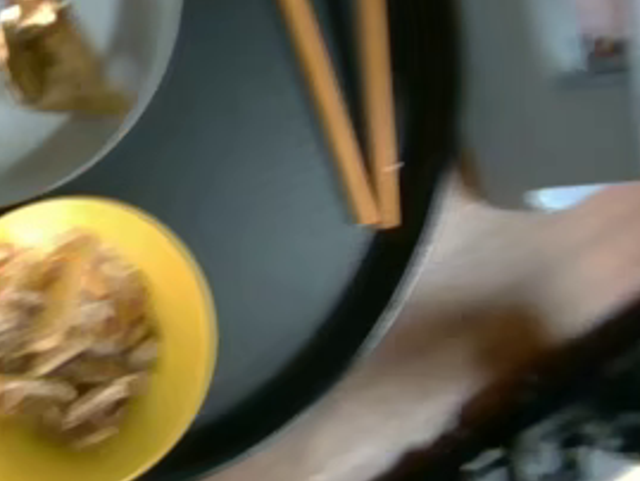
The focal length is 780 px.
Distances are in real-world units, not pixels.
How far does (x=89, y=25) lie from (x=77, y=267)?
10.3cm

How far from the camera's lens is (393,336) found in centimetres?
43.6

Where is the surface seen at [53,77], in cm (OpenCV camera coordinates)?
(-10.3, -6.4, 29.0)

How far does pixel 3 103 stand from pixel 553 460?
1.198 feet

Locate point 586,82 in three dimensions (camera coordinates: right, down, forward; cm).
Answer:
(11.6, -7.0, 38.0)

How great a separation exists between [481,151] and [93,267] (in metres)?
0.23

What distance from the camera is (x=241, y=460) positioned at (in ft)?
1.21

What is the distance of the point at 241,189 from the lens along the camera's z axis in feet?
1.22

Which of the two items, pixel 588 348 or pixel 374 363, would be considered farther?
pixel 588 348

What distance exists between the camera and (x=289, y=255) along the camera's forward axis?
38.9 centimetres

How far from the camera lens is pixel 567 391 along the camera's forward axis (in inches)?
19.58

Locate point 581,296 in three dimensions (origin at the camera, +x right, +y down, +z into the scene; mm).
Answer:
(156, 35, 513)

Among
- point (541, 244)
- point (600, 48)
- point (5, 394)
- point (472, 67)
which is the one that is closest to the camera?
point (5, 394)

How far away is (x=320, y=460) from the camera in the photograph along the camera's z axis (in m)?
0.42

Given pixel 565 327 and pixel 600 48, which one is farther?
pixel 565 327

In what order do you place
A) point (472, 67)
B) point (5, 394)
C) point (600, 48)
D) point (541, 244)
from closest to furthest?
1. point (5, 394)
2. point (600, 48)
3. point (472, 67)
4. point (541, 244)

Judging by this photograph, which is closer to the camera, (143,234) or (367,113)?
(143,234)

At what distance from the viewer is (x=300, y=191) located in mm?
389

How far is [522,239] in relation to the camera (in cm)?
47.9

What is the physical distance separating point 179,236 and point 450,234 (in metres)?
0.16

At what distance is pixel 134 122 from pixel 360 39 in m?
0.13

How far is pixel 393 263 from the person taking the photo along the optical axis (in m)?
0.41

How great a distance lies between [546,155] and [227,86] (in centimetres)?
16.3
